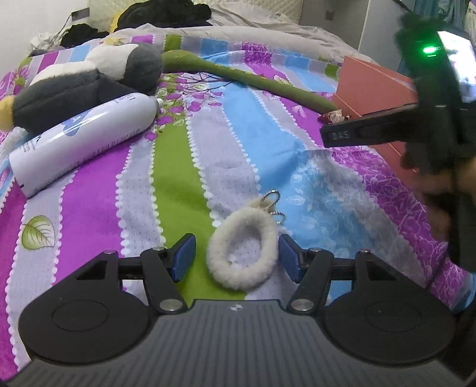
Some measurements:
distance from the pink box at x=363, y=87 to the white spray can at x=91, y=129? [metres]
Estimated: 0.411 meters.

